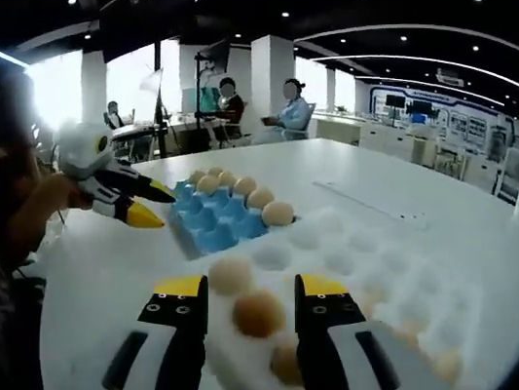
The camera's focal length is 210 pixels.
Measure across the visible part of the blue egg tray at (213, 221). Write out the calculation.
True size ≈ 12.7 cm
Opposite edges: (172, 227), (245, 198)
Apparent size = sqrt((245 - 172)^2 + (227 - 198)^2) = 79 px
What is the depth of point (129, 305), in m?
0.16
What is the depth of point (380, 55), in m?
3.83
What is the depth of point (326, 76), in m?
5.83
